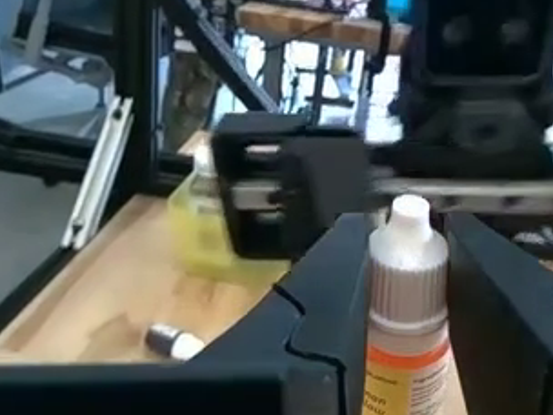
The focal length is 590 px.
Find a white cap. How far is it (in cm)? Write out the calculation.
Pixel: (406, 246)
Opposite edges: (408, 195), (408, 334)
Apparent size = 334 - 195 = 139 px
Actual size: about 2.3 cm
Depth = focal length * actual size / apparent size = 590 * 2.3 / 139 = 9.8 cm
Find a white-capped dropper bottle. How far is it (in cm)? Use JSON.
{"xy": [406, 381], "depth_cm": 10.3}
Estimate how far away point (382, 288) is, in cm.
9.5
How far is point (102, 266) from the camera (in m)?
0.51
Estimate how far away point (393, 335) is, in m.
0.10
